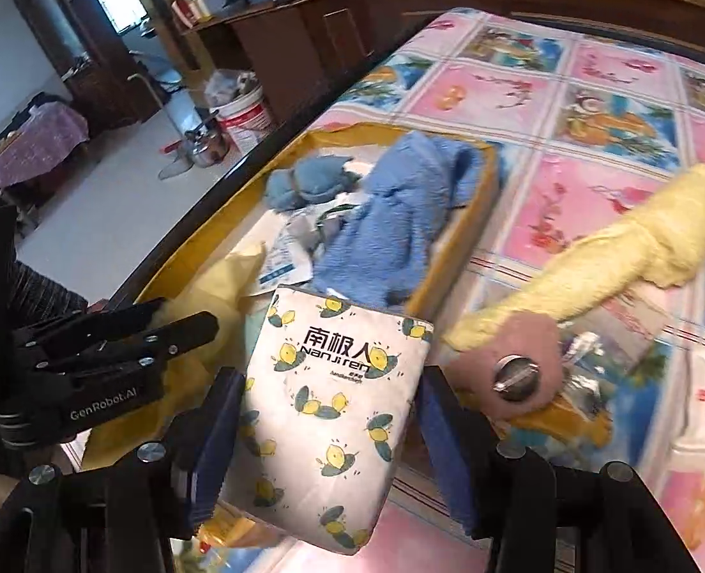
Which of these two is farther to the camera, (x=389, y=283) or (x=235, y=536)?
(x=389, y=283)

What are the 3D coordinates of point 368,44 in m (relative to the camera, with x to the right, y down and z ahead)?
(0.079, -0.965, 1.362)

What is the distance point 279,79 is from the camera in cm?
159.8

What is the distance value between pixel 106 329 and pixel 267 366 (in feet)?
0.549

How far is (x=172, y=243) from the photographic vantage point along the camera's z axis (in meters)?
0.368

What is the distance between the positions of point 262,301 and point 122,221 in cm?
223.6

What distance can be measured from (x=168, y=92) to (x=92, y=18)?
114.5 centimetres

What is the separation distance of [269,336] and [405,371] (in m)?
0.044

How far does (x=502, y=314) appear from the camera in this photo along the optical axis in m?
0.201

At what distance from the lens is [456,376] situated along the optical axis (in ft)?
0.652

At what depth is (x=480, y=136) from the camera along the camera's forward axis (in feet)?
1.102

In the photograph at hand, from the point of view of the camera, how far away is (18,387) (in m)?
0.118

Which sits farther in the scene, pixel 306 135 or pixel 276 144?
pixel 276 144

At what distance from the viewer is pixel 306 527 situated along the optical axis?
100mm

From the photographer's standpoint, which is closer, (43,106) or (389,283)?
(389,283)

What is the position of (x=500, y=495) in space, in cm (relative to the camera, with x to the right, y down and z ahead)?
(3.1, 4.3, 6.8)

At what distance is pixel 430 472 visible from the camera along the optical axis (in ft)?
0.609

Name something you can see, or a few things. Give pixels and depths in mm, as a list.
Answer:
- yellow towel [622,254]: 182 mm
- box [482,190]: 240 mm
- patterned tablecloth [603,102]: 322 mm
- metal disc [515,370]: 177 mm
- white lemon-print pack [335,377]: 113 mm
